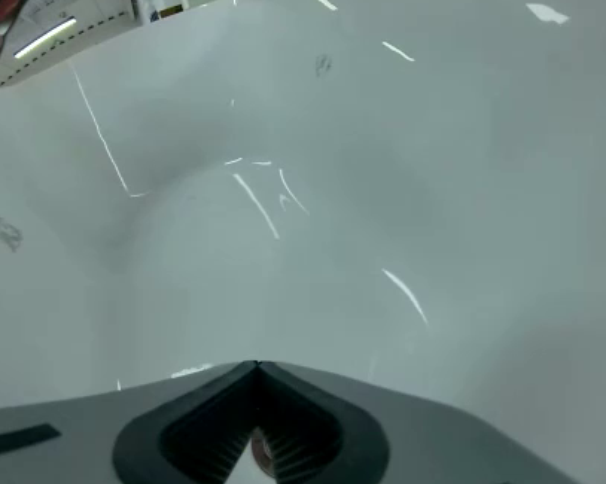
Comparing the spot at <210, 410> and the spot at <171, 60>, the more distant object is the spot at <171, 60>.
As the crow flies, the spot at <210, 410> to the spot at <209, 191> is 52.3 cm.
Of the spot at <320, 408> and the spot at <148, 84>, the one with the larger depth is the spot at <148, 84>.
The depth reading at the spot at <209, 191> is 51.2 cm.
